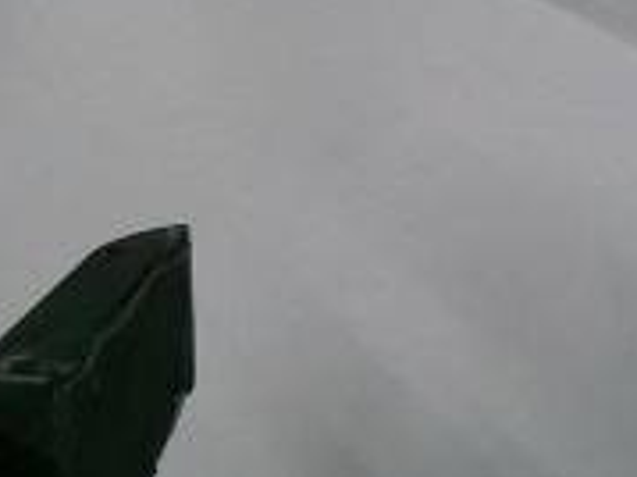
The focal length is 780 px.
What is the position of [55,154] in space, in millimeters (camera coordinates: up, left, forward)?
(22, 69, 210)

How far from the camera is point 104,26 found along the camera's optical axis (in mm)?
245

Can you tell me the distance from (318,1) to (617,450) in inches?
6.17

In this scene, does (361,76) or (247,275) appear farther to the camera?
(361,76)

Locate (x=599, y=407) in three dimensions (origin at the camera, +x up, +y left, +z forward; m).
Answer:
(-0.031, -0.051, 0.138)

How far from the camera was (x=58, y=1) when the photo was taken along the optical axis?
25.9cm

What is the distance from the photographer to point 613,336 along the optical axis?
0.480 feet

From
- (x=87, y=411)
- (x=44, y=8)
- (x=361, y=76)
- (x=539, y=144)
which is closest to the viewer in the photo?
(x=87, y=411)

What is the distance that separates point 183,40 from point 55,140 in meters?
0.048

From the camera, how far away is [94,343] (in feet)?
0.229

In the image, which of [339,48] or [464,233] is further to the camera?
[339,48]

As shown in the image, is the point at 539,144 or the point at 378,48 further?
the point at 378,48

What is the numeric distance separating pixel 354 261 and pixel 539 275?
0.130 feet

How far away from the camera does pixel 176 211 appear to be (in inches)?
7.42

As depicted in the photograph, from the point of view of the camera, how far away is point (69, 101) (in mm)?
224

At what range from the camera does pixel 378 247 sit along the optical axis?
0.559ft

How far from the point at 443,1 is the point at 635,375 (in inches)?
5.01

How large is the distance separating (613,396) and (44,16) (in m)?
0.210

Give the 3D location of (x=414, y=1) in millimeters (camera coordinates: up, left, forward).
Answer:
(70, -29, 225)

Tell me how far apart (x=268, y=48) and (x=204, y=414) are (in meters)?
0.113

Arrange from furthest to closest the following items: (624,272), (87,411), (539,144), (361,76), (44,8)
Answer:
(44,8), (361,76), (539,144), (624,272), (87,411)

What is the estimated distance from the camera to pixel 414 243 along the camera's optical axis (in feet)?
0.555

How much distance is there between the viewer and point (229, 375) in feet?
0.516
